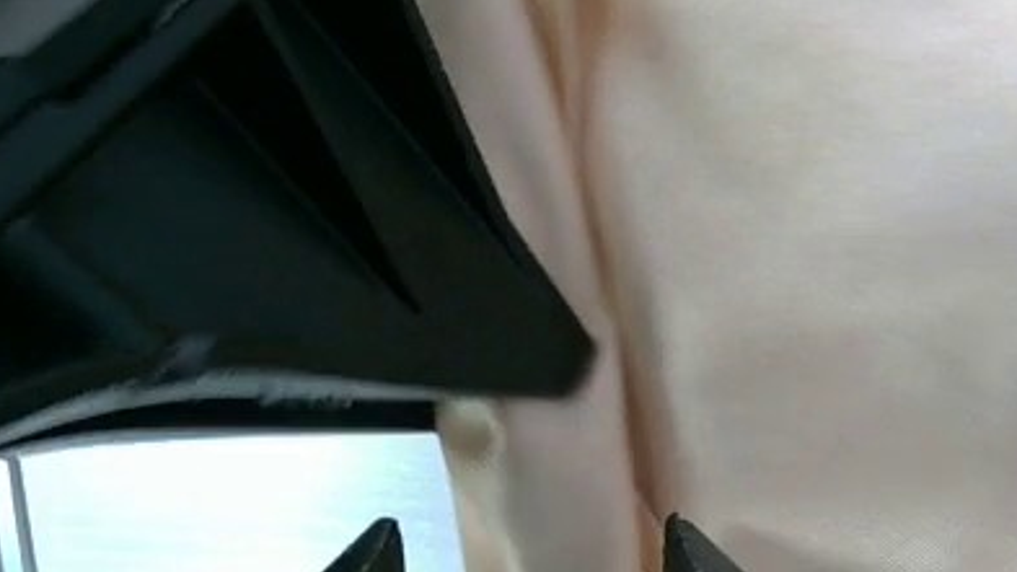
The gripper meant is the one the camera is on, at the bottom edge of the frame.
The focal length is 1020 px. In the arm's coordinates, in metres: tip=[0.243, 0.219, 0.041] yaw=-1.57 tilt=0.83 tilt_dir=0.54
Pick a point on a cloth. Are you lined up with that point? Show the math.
Cloth: at (925, 125)
Spot straight below the gripper: (606, 509)
Gap right in the image ≈ 0.046 m
Gap up in the image ≈ 0.061 m
Image right, in the arm's axes = (cos(yaw), sin(yaw)) = (cos(-1.57), sin(-1.57)) = (0.001, -1.000)
Image up, in the arm's axes = (-sin(yaw), cos(yaw)) = (1.000, 0.001)
Move = gap right × image right + gap up × image up = 0.046 × (0.001, -1.000) + 0.061 × (1.000, 0.001) = (0.061, -0.046) m
New position = tip + move = (0.243, 0.219) + (0.061, -0.046) = (0.304, 0.173) m
Distance to move = √(0.061² + (-0.046)²) = 0.076 m
Lined up (within 0.02 m)? 0.076 ≥ 0.02, so no
